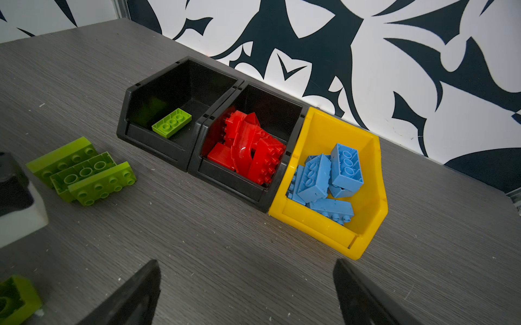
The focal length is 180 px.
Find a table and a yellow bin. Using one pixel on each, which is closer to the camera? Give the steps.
Table: at (451, 225), depth ≈ 31.5 cm
Yellow bin: at (310, 226), depth ≈ 22.0 cm
Comparison: 22.0 < 31.5
Answer: yellow bin
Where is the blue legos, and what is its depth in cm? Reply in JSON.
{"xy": [327, 178], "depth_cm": 23.4}
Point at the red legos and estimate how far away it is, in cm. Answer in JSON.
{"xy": [247, 152], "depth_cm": 25.7}
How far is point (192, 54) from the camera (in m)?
0.55
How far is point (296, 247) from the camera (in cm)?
24.1
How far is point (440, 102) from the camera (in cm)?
39.3
